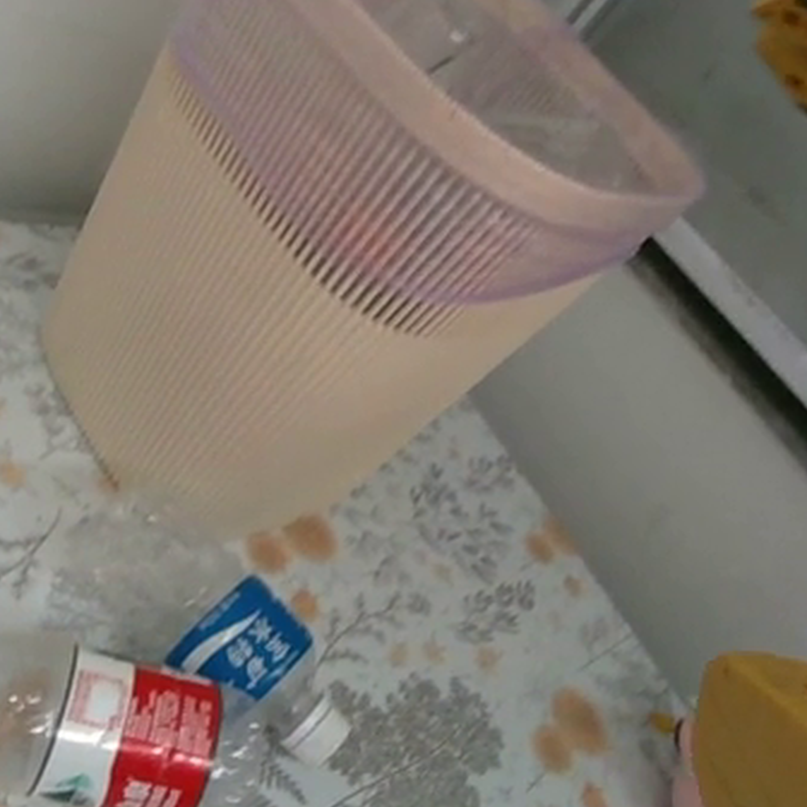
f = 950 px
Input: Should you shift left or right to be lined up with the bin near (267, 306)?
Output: Left, as far as I can tell.
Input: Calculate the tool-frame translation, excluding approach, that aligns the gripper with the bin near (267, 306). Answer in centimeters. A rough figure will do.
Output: It's 2 centimeters to the left and 9 centimeters down.
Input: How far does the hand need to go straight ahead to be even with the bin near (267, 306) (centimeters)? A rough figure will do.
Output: Roughly 33 centimeters ahead of the tips.
